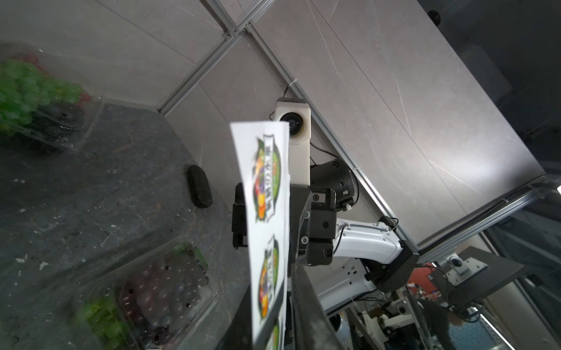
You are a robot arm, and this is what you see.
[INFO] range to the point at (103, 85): 567 millimeters
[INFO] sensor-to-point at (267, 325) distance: 64 millimeters
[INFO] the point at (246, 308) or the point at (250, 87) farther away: The point at (250, 87)
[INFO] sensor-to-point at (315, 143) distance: 752 millimeters
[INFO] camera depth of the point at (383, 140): 714 millimeters
